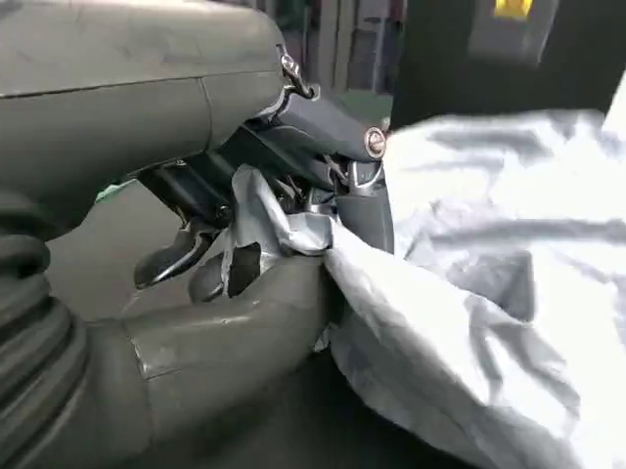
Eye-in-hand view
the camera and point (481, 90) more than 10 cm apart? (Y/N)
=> Y
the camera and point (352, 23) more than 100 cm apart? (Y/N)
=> Y
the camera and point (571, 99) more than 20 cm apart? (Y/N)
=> Y
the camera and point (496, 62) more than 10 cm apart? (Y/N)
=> Y
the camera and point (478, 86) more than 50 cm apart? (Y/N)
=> N
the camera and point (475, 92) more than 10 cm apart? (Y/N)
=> Y
